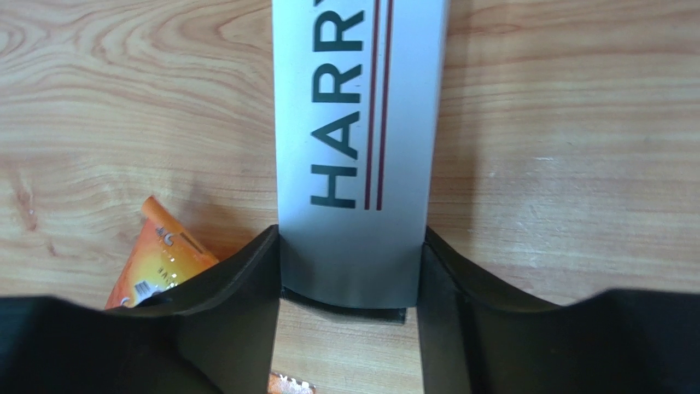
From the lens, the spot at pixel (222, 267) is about 10.0 centimetres away.
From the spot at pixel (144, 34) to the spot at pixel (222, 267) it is 14.2 centimetres.
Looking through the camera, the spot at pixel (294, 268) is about 12.8 centimetres away.
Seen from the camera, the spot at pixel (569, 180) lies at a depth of 13.4 centimetres.
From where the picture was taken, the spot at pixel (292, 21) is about 10.8 centimetres away.
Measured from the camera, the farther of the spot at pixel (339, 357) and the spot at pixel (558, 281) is the spot at pixel (339, 357).
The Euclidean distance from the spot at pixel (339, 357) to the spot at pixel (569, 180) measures 12.9 centimetres.
